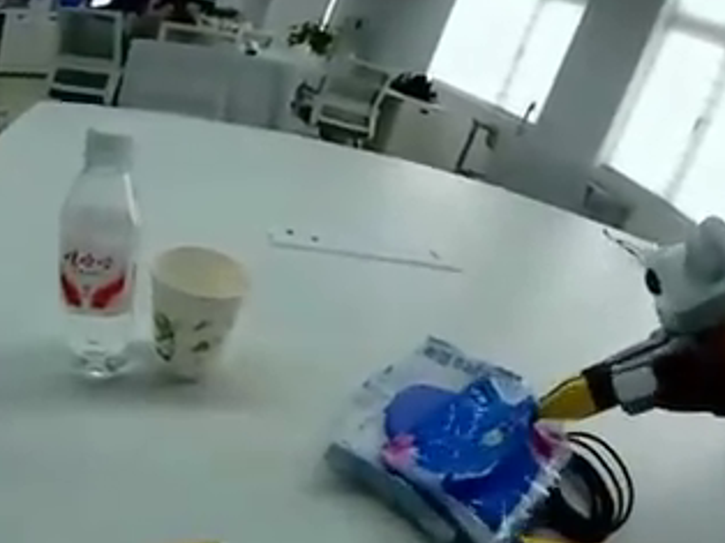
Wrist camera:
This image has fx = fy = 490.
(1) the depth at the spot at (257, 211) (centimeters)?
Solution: 65.7 centimeters
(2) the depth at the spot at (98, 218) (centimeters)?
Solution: 25.6 centimeters
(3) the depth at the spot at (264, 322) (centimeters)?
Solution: 44.0 centimeters
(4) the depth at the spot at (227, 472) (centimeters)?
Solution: 28.2 centimeters
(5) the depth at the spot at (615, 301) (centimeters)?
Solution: 88.3 centimeters
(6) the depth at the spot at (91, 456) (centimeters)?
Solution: 25.2 centimeters
